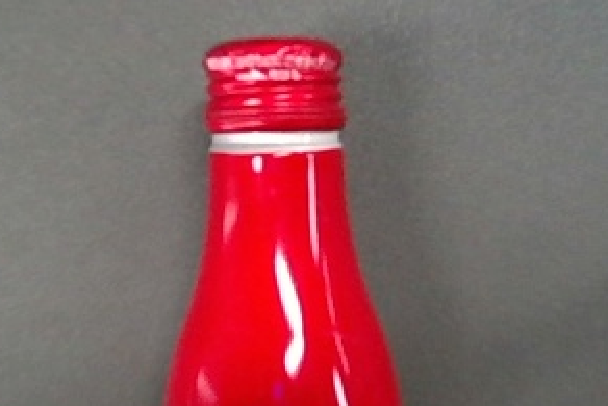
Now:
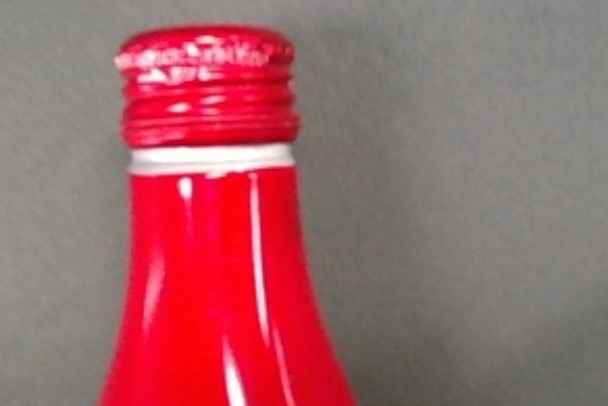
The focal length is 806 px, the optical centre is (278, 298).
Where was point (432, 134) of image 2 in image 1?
[413, 106]
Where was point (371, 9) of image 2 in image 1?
out of view
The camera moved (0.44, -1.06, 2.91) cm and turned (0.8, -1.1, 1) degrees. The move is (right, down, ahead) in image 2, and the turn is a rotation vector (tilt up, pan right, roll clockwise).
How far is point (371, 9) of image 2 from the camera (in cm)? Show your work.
Same point in image 1: out of view, so can't triangulate
Estimated depth: about 15.2 cm
